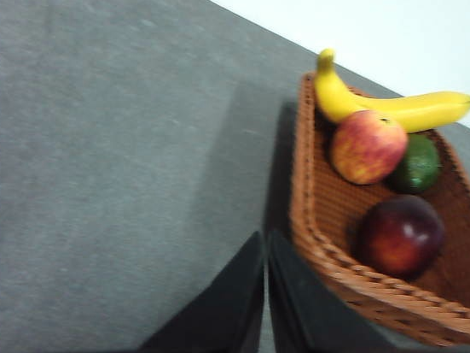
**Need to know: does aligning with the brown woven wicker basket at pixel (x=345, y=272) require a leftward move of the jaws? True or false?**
false

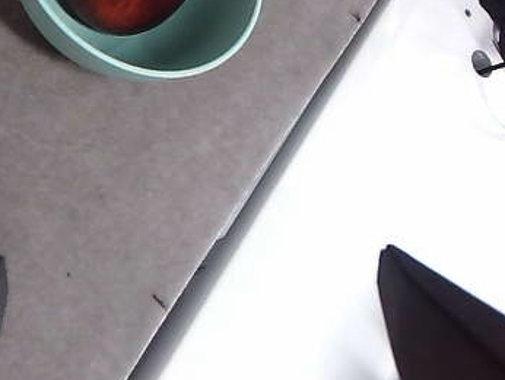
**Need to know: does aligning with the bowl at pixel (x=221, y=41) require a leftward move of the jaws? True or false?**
false

